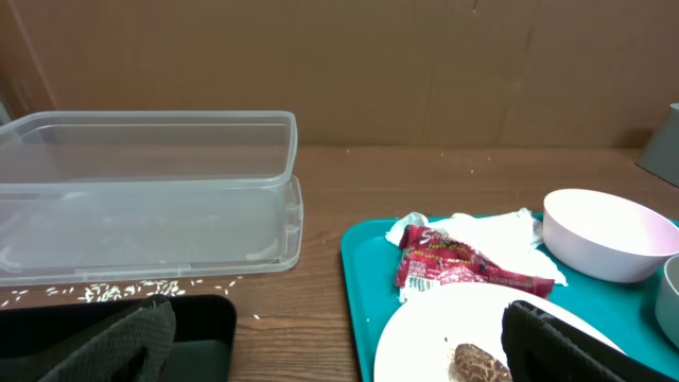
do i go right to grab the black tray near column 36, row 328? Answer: No.
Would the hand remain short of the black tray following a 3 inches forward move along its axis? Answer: Yes.
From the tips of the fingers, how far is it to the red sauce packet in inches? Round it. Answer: From the fingertips, the distance to the red sauce packet comes to 10 inches.
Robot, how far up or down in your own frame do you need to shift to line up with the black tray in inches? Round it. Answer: In the tool frame, the up-or-down offset from the tool line to the black tray is 5 inches down.
